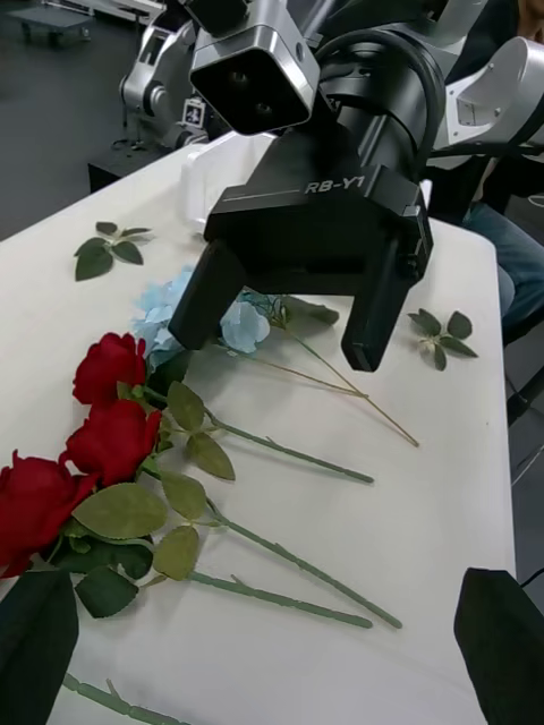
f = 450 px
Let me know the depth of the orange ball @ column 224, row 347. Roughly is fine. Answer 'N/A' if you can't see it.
N/A
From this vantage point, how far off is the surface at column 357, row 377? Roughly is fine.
About 55 cm.
